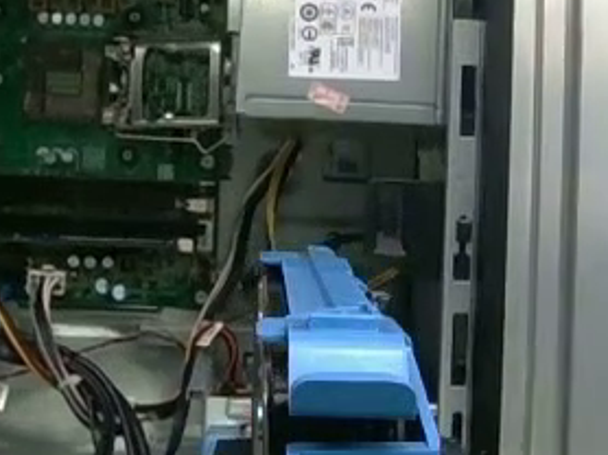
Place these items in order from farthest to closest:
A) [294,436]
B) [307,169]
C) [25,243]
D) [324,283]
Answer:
1. [307,169]
2. [25,243]
3. [324,283]
4. [294,436]

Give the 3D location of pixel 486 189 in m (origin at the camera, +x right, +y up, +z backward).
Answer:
(0.067, 0.014, -0.321)

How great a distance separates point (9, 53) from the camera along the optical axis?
45.4cm

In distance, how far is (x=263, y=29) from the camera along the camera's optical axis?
12.78 inches

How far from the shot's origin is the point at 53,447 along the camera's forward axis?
47.1 cm

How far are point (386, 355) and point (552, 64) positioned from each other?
40.5 centimetres

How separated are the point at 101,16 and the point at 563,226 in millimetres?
284

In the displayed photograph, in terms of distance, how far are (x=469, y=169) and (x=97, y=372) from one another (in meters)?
0.206

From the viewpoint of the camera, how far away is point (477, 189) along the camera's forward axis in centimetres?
32.4

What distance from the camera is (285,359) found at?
14.2 centimetres

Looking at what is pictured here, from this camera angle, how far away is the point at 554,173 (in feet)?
1.641

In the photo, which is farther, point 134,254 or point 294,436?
point 134,254

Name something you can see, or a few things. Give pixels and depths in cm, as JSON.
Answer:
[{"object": "motherboard", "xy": [53, 68], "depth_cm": 45.5}]

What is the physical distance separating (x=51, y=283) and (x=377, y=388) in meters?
0.338

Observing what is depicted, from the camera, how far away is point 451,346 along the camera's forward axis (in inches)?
12.89

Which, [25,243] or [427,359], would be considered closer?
[427,359]

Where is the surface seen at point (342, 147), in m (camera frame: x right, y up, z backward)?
(0.021, 0.044, -0.479)

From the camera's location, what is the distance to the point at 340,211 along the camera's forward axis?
0.480 meters
